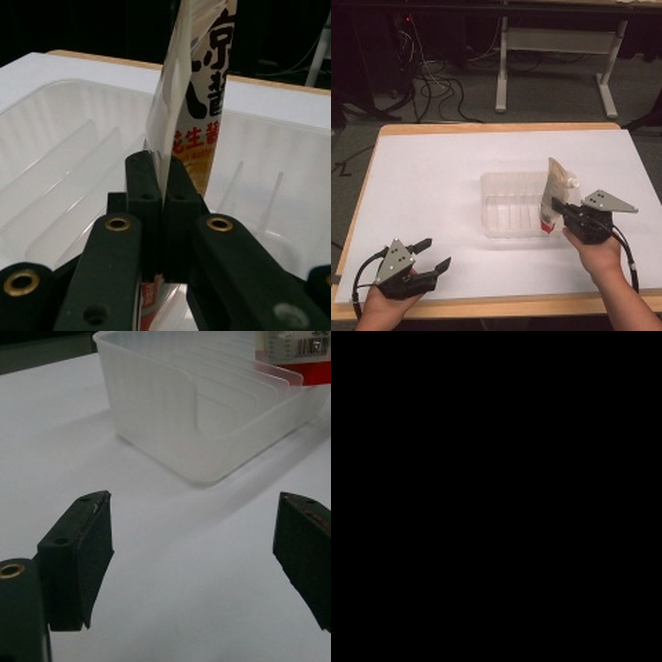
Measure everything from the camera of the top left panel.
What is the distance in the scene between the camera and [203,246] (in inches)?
2.67

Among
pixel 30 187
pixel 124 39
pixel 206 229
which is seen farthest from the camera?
pixel 124 39

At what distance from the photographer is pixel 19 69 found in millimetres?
507

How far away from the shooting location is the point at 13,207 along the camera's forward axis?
198mm

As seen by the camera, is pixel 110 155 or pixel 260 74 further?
pixel 260 74

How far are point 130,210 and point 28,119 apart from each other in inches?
7.55

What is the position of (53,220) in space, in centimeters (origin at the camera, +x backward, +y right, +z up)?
(-20.3, -7.9, -3.9)

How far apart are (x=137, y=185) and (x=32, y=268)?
0.037m

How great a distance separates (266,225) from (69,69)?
41.4 cm

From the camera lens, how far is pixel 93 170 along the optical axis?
22.4cm

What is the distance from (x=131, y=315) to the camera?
0.048 m

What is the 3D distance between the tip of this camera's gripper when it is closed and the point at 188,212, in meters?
0.035

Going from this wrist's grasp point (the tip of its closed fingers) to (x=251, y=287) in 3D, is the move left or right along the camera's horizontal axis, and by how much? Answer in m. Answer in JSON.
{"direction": "right", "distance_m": 0.021}

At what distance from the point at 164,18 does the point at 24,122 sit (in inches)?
54.35

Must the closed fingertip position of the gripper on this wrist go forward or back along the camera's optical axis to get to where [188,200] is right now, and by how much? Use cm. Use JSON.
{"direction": "back", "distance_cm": 3.3}

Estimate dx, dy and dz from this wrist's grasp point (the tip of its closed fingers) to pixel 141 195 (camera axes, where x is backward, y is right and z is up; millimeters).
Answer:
(30, 0, -2)

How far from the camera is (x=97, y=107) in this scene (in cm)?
24.8

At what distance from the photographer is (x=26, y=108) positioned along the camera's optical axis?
0.231 meters

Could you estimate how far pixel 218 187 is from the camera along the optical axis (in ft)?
0.739

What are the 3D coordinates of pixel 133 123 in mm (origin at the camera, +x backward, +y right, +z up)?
(-238, -26, 34)

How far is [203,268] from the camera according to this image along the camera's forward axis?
7.3 centimetres

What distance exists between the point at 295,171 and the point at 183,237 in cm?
14.0

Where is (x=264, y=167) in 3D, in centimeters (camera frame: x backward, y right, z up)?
(-20.5, 6.3, -0.1)

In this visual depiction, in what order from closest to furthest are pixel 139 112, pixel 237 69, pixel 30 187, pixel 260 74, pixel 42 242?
1. pixel 42 242
2. pixel 30 187
3. pixel 139 112
4. pixel 237 69
5. pixel 260 74

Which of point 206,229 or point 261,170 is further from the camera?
point 261,170

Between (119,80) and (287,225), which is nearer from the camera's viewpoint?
(287,225)
